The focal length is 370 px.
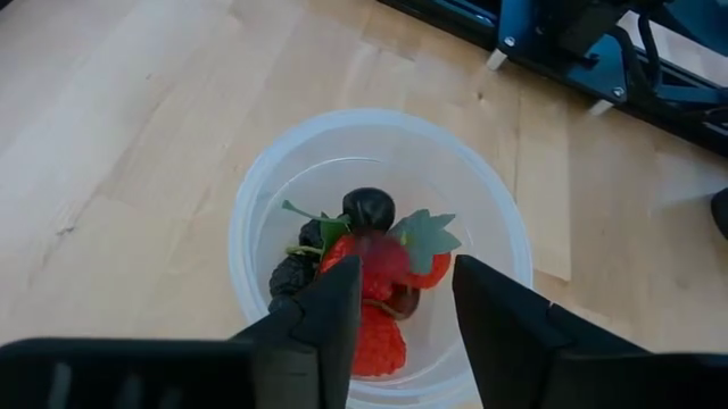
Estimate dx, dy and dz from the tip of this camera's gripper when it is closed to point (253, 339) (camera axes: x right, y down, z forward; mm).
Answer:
(-29, 2, -50)

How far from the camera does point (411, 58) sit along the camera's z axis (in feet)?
0.932

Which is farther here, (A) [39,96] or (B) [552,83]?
(B) [552,83]

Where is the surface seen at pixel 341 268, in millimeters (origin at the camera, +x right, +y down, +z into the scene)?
(-6, 15, 93)

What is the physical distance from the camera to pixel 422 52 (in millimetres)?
291

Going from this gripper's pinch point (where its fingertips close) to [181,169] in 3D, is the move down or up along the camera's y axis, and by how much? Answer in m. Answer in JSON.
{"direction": "up", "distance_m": 0.040}

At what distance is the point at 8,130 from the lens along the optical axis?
0.181 m

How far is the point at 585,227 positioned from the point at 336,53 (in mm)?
221

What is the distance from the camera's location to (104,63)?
210 mm

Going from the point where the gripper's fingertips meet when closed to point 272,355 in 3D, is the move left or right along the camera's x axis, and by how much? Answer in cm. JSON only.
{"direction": "left", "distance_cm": 2.1}

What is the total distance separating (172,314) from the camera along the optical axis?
17.0 centimetres

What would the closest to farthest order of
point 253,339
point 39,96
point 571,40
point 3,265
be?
1. point 253,339
2. point 3,265
3. point 39,96
4. point 571,40

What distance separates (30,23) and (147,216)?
0.450 ft

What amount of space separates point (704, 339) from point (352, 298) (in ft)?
0.980

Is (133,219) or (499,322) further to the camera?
(133,219)

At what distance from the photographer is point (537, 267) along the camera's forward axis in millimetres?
240

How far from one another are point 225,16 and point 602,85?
0.295 metres

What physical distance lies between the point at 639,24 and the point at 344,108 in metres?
0.266

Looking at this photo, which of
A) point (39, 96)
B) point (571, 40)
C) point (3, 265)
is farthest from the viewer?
point (571, 40)

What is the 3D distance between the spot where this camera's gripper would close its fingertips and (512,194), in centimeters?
17.9

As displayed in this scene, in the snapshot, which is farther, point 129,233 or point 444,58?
point 444,58

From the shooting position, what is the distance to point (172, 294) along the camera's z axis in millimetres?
173

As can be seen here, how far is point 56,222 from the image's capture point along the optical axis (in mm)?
171

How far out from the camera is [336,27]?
27.4 cm

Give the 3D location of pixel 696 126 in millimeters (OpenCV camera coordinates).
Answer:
(302, -75, 333)

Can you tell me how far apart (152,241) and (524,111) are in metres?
0.279

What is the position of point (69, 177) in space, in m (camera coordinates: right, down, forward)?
(-0.147, -0.015, 0.180)
